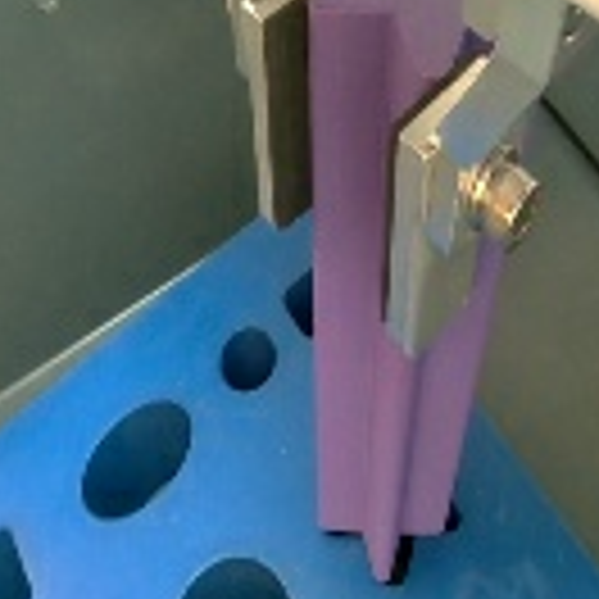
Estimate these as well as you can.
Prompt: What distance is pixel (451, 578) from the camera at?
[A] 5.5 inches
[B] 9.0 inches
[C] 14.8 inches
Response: B

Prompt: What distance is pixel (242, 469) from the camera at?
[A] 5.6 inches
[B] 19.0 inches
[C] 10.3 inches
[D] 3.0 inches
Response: C

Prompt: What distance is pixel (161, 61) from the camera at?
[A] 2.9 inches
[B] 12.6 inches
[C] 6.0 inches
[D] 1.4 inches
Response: B

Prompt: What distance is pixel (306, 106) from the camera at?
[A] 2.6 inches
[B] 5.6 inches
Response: B

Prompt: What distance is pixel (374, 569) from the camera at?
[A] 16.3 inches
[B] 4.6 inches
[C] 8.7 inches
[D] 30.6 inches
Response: C

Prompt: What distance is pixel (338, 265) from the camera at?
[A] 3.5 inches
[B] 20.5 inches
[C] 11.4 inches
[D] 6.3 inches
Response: D

